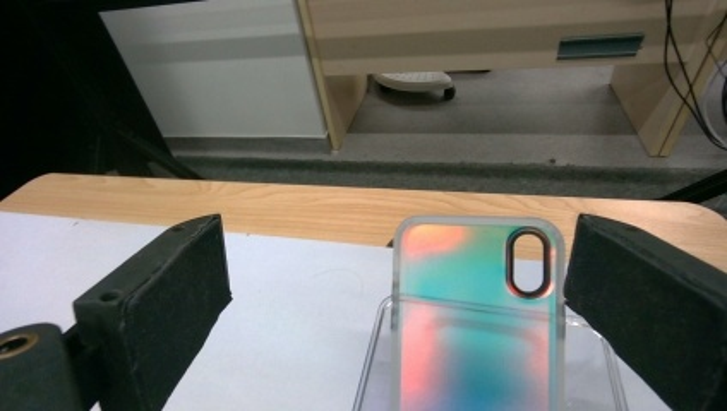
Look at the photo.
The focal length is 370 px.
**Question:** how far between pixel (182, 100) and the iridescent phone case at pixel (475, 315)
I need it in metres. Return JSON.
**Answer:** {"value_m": 1.69}

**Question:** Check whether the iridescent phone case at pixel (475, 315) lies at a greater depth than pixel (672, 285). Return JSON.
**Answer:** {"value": true}

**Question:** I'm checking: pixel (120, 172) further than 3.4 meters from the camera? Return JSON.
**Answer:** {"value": false}

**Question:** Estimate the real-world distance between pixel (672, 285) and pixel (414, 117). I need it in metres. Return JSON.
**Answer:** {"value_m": 1.70}

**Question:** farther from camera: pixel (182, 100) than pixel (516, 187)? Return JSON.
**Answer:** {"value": true}

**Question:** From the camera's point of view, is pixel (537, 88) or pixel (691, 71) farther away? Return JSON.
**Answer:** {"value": "pixel (537, 88)"}

